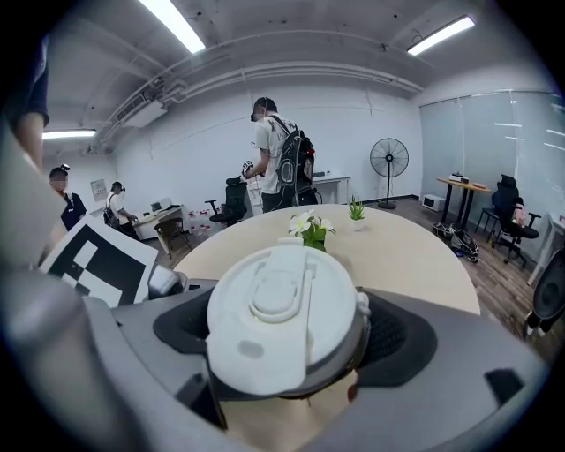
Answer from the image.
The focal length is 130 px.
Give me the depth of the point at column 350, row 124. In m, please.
2.099 m.
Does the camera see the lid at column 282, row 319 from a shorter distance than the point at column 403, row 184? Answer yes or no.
Yes.
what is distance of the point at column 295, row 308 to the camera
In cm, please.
6.4 cm.
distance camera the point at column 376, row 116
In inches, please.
78.8 in.
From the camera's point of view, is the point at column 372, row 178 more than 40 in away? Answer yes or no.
Yes.
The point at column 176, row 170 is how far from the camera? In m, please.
2.250 m.
